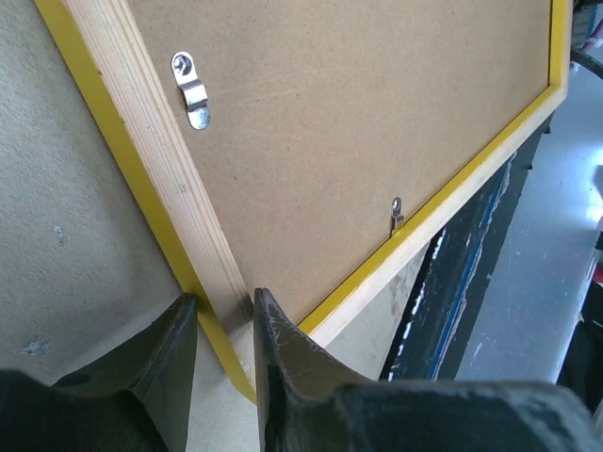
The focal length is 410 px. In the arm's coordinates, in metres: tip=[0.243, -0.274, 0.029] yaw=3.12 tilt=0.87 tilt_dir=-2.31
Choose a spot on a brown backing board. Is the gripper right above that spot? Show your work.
Brown backing board: at (366, 89)
Spot straight below the gripper: (226, 298)
Offset right in the picture ≈ 0.084 m
Offset up in the picture ≈ 0.080 m
Picture right, in the arm's axes = (cos(yaw), sin(yaw)) = (cos(3.12), sin(3.12)) = (-1.000, 0.022)
Picture up, in the arm's axes = (-sin(yaw), cos(yaw)) = (-0.022, -1.000)
Move = offset right * picture right + offset up * picture up = 0.084 * (-1.000, 0.022) + 0.080 * (-0.022, -1.000) = (-0.086, -0.078) m
Target = tip + move = (0.243, -0.274) + (-0.086, -0.078) = (0.157, -0.352) m
Length of the move = sqrt((-0.086)^2 + (-0.078)^2) = 0.116 m
Lined up (within 0.02 m)? 0.116 >= 0.02, so no
